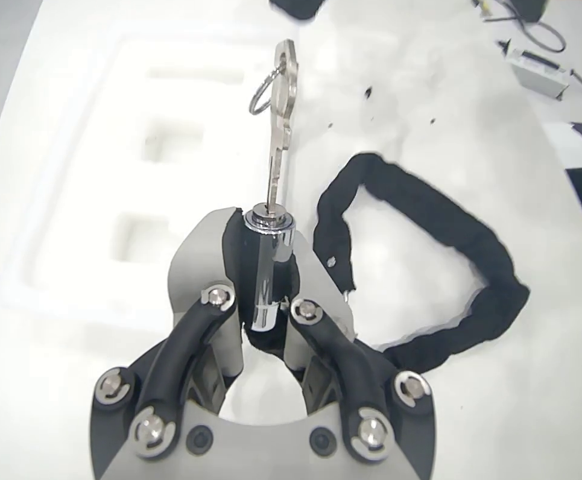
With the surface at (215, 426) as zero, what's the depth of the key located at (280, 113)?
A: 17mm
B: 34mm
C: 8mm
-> B
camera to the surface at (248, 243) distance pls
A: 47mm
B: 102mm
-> B
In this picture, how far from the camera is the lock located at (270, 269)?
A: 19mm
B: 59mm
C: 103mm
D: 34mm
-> C
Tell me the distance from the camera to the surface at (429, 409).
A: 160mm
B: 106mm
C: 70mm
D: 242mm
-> C
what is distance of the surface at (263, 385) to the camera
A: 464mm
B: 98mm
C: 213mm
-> C
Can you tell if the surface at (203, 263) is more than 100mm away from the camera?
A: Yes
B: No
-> B
